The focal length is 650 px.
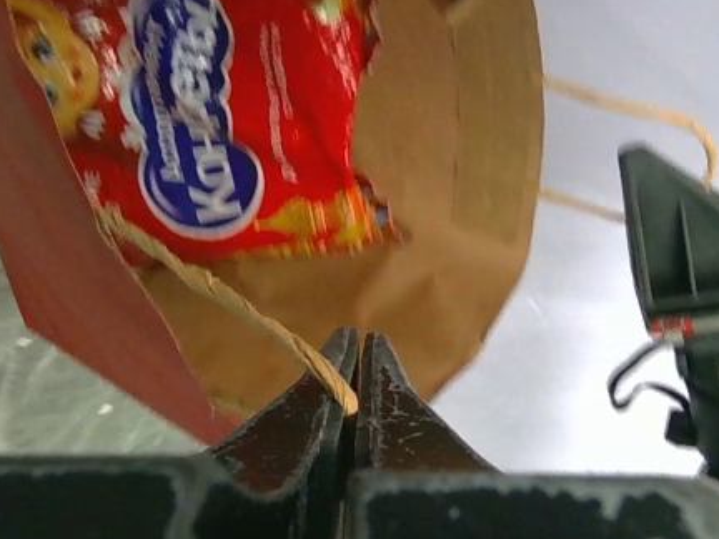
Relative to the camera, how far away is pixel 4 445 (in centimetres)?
46.2

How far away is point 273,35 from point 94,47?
78 millimetres

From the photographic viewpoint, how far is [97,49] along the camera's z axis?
0.289m

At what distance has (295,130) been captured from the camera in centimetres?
30.4

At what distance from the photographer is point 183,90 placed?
29.5 centimetres

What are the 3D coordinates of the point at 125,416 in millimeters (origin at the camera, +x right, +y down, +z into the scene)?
(-195, 123, 554)

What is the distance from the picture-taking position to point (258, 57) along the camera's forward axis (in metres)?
0.296

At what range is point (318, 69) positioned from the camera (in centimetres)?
29.3

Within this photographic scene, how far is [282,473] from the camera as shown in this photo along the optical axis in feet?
0.238

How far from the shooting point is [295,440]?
0.085 metres

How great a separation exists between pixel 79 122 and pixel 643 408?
0.712 m

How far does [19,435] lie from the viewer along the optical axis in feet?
1.544

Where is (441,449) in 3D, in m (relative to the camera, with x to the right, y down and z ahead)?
(0.010, 0.022, 0.080)

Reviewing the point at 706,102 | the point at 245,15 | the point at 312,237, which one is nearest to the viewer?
the point at 245,15

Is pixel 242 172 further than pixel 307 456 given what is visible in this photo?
Yes

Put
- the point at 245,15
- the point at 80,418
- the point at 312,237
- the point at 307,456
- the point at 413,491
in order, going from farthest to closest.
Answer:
the point at 80,418
the point at 312,237
the point at 245,15
the point at 307,456
the point at 413,491

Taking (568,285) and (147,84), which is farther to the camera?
(568,285)

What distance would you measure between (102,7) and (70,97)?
0.136 feet

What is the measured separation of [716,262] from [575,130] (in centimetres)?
55.4

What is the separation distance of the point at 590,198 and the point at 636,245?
0.524 metres

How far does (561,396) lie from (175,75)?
67.8 cm

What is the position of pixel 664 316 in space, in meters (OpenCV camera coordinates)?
(0.155, 0.024, 0.322)
